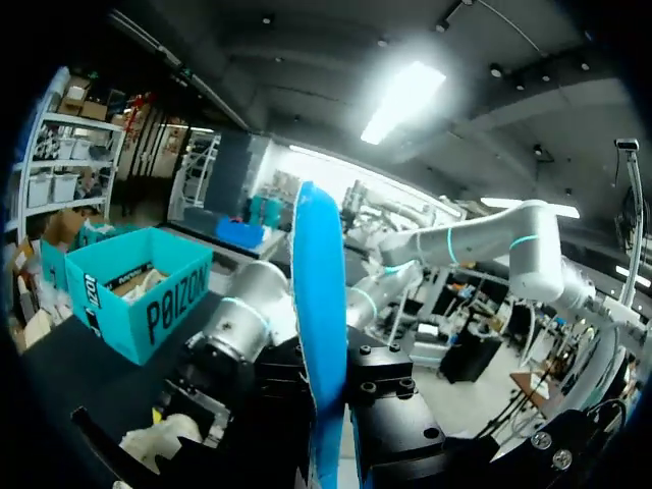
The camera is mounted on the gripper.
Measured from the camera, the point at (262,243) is 1.6 meters away.
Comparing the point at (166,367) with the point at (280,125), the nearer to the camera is the point at (166,367).
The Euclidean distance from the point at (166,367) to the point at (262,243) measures 1.4 meters.
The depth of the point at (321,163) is 5.2 meters.
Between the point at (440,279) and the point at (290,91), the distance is 4.2 meters.
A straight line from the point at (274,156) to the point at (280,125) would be 0.9 meters long.
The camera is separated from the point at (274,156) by 5.2 meters.
